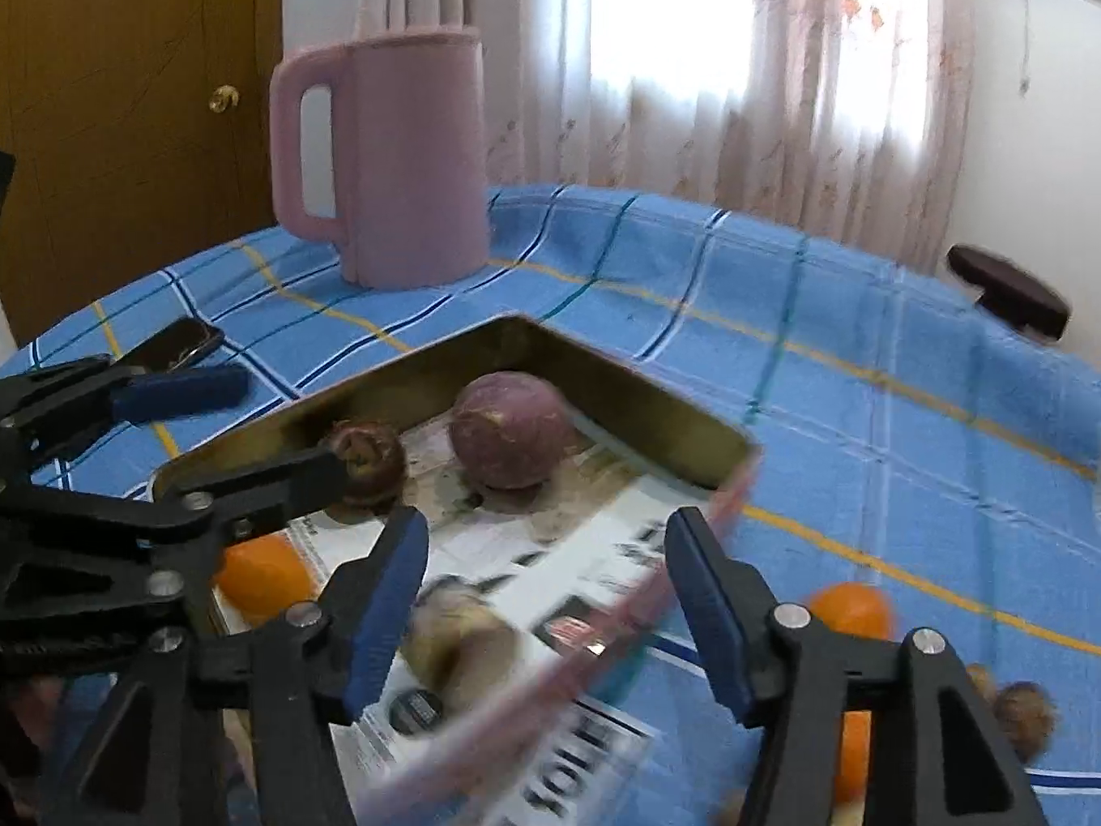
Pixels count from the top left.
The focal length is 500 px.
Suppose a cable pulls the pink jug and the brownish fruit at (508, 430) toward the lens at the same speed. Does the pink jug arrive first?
no
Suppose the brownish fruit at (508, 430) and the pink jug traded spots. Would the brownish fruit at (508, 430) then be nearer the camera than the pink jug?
no
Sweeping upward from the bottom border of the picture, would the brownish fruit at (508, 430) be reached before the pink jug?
yes
